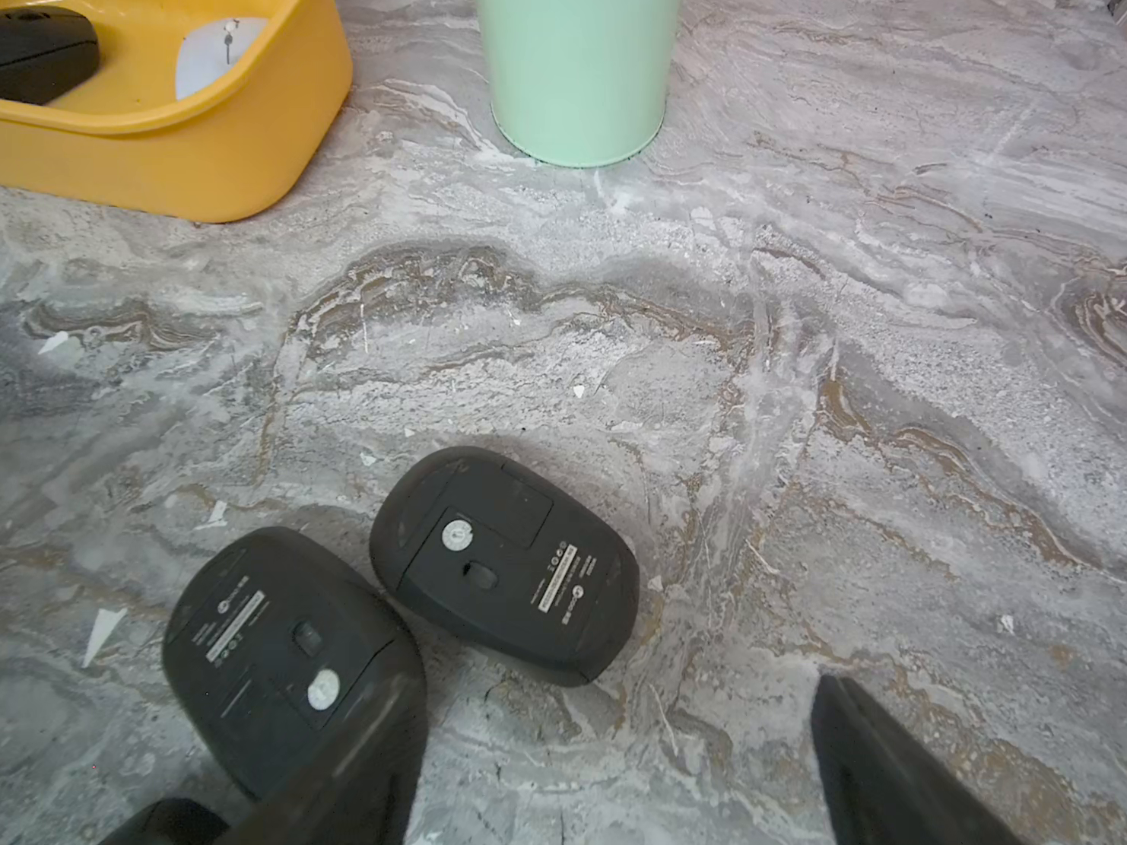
Report the longest visible dimension of the black mouse at pixel (493, 554). Use m.
0.099 m
Not the pixel distance, the real one: how far is the mint-green pen cup at pixel (579, 25) from the black mouse at pixel (493, 554) in m?
0.224 m
